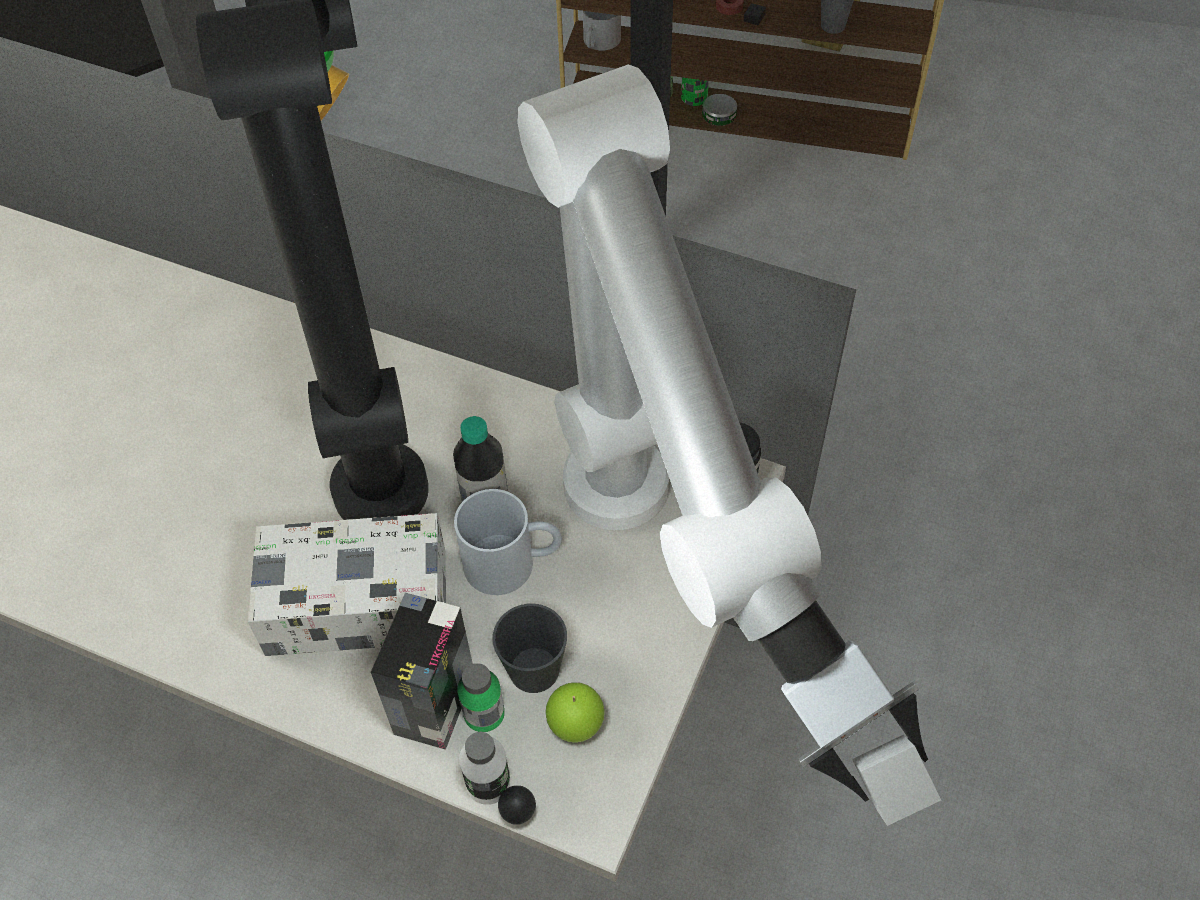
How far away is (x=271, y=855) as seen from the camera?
2214 mm

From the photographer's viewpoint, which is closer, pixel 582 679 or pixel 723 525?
pixel 723 525

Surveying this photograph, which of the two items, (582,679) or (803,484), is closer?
(582,679)

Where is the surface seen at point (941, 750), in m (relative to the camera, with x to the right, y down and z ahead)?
(0.599, 0.527, 2.301)

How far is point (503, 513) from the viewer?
154.3 centimetres

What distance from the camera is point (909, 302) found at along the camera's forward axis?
2.894 m

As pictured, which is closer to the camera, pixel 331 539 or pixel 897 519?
pixel 331 539

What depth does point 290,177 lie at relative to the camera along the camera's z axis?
119.8 cm

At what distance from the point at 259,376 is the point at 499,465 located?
0.419 metres

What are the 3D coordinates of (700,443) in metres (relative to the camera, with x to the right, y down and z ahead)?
(0.087, -0.006, 1.135)

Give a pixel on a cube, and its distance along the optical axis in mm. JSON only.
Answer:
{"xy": [896, 779], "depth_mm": 1126}

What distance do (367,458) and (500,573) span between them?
0.202 metres

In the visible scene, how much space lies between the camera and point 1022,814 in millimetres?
2233

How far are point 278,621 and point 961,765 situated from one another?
134.7cm

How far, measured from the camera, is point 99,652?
1508 millimetres

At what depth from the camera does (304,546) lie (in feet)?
4.873

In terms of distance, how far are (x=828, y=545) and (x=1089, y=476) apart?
1.833ft

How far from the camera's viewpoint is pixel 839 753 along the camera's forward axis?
2301 millimetres
